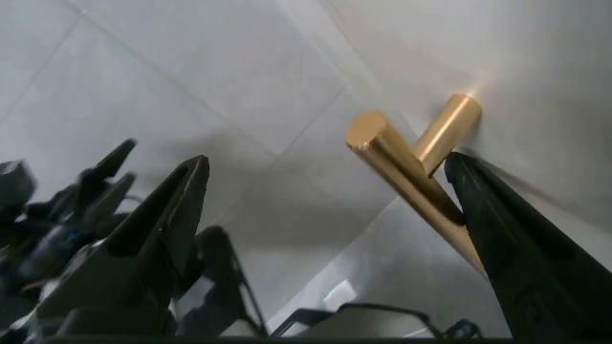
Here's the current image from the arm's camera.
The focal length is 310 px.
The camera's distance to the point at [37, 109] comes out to forty-seven centimetres.
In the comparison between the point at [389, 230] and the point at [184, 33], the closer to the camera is the point at [184, 33].
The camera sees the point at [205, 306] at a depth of forty-six centimetres.
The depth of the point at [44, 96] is forty-six centimetres.
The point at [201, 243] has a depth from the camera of fifty-two centimetres.
